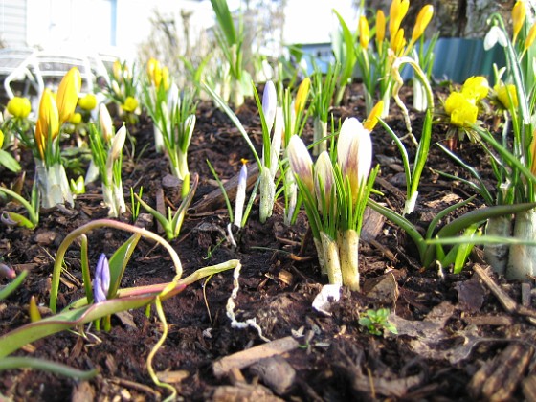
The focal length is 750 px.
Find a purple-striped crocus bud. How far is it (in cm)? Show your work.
Pixel: (354, 153)
Edge pixels: (352, 118), (355, 201)
Apparent size = sqrt((355 - 352)**2 + (201 - 118)**2) = 83 px
Real size ~ 4.5 cm
Depth = focal length * real size / apparent size = 750 * 4.5 / 83 = 40.7 cm
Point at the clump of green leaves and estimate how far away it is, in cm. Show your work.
Pixel: (377, 322)
Edge pixels: (361, 317), (395, 327)
Apparent size = sqrt((395 - 361)**2 + (327 - 317)**2) = 35 px
Real size ~ 1.9 cm
Depth = focal length * real size / apparent size = 750 * 1.9 / 35 = 40.7 cm
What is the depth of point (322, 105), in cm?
62.8
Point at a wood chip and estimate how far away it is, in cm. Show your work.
Pixel: (254, 355)
Edge pixels: (212, 368), (297, 341)
Apparent size = sqrt((297 - 212)**2 + (368 - 341)**2) = 89 px
Real size ~ 4.5 cm
Depth = focal length * real size / apparent size = 750 * 4.5 / 89 = 37.9 cm
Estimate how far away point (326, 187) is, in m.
0.414
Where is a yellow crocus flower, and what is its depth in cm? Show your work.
Pixel: (46, 122)
Edge pixels: (42, 158), (50, 90)
Apparent size = sqrt((50 - 42)**2 + (158 - 90)**2) = 68 px
Real size ~ 5.4 cm
Depth = focal length * real size / apparent size = 750 * 5.4 / 68 = 59.6 cm
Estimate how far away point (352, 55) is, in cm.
75.8
